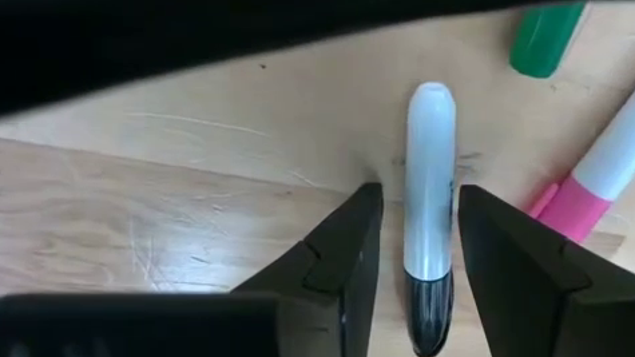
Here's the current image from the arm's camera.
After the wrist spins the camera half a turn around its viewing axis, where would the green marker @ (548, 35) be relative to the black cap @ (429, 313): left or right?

left

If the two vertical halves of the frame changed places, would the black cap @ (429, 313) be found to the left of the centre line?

yes

